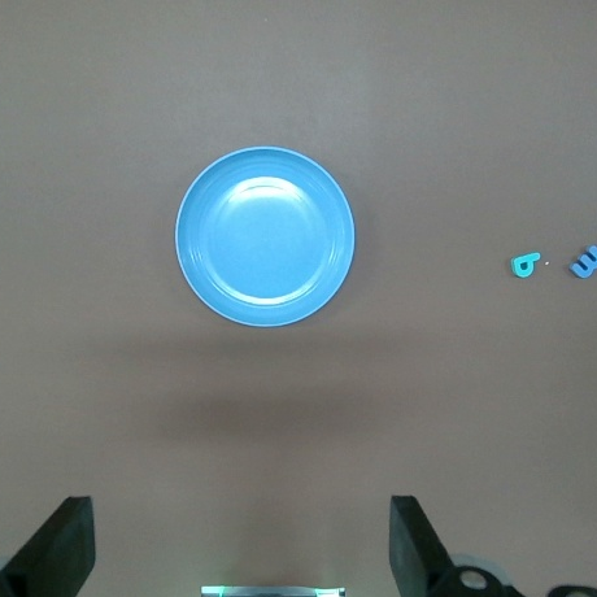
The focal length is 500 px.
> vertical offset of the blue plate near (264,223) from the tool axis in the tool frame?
131 millimeters up
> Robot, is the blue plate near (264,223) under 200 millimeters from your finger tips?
no
